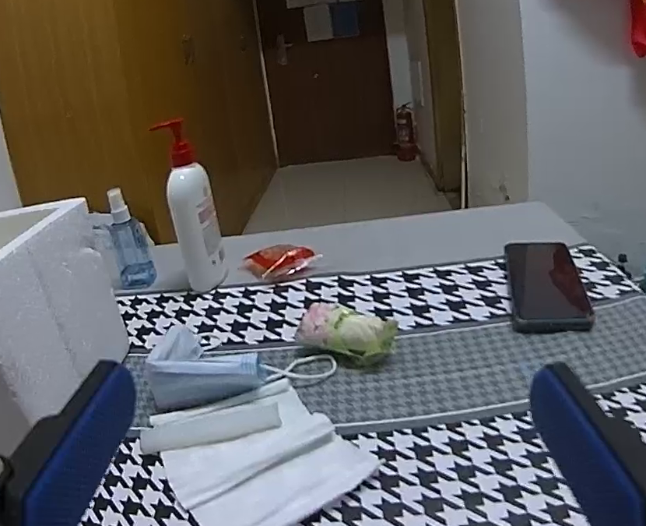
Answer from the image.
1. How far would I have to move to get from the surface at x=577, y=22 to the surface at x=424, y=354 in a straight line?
about 1.29 metres
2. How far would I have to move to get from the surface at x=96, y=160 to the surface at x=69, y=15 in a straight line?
about 0.54 metres
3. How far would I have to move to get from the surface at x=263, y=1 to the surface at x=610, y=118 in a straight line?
about 3.15 metres
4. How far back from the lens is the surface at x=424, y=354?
about 0.40 metres
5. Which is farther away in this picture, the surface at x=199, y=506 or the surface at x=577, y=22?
the surface at x=577, y=22
